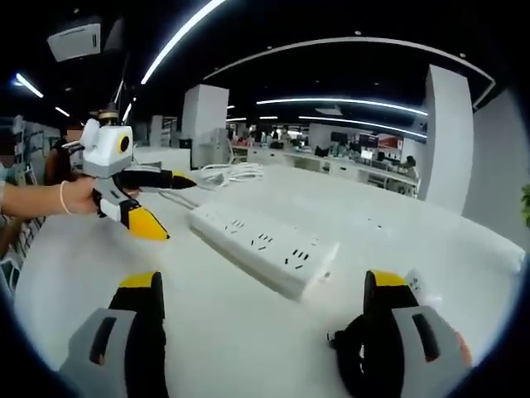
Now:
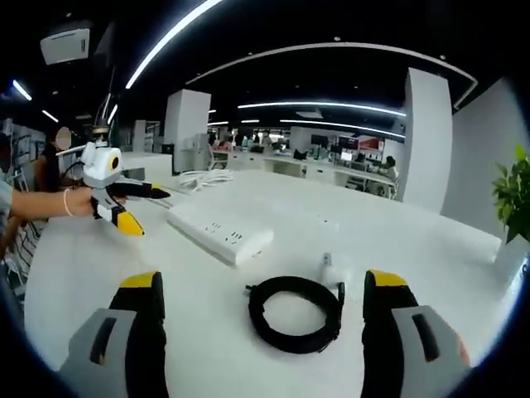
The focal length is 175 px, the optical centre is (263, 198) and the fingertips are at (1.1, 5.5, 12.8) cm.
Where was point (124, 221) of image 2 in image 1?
[139, 221]
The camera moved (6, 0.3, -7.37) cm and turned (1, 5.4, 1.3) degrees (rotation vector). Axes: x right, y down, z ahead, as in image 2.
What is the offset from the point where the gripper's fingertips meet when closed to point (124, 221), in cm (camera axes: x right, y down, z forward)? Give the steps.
Match in image 1: (139, 221)
Lens distortion: too large to triangulate
Estimated depth: about 20.4 cm
Right of the camera: about -21.2 cm
Down from the camera: about 3.5 cm
From the fingertips = (right, down, depth) - fingertips = (-21.2, 3.5, 20.4) - (1.1, 5.5, 12.8) = (-22.3, -2.0, 7.6) cm
If I closed now, would that point be between the fingertips? no
